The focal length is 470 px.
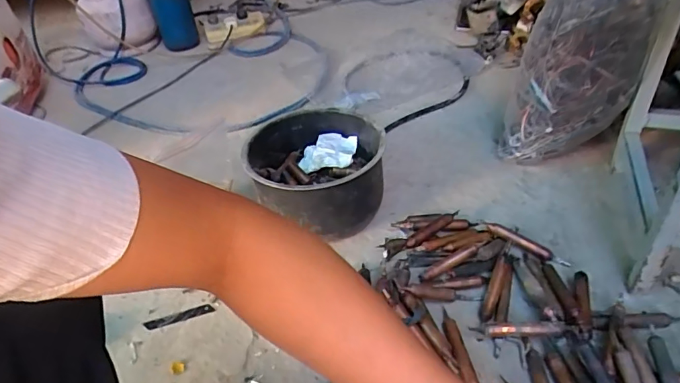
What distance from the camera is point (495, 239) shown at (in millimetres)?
734

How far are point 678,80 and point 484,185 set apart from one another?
0.55m

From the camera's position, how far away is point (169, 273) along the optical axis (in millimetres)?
264

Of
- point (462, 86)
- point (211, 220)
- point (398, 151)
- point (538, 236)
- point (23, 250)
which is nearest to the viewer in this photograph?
point (23, 250)

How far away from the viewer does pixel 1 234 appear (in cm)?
18.1

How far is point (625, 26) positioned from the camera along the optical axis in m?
0.73

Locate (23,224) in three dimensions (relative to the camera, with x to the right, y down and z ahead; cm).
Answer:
(-12.5, 1.3, 18.8)

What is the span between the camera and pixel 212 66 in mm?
1268

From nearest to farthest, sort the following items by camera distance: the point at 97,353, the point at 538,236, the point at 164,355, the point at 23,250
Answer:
the point at 23,250 < the point at 97,353 < the point at 164,355 < the point at 538,236

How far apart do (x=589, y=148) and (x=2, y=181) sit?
0.95m

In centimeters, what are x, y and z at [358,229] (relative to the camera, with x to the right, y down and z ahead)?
(3.1, 6.4, 80.1)

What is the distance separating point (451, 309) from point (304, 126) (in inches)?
15.80

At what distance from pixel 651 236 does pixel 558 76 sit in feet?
0.96

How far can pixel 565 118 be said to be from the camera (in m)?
0.78

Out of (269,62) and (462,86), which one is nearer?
(462,86)

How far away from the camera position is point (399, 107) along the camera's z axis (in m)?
1.08

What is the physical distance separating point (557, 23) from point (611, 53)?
11.3 centimetres

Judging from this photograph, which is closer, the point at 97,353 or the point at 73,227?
the point at 73,227

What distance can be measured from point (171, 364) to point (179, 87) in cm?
86.2

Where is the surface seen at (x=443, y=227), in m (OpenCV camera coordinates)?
(0.169, 0.058, 0.769)

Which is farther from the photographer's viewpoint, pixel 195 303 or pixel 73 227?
pixel 195 303

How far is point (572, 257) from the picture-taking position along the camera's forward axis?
2.389 feet

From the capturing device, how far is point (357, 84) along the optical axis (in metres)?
1.18
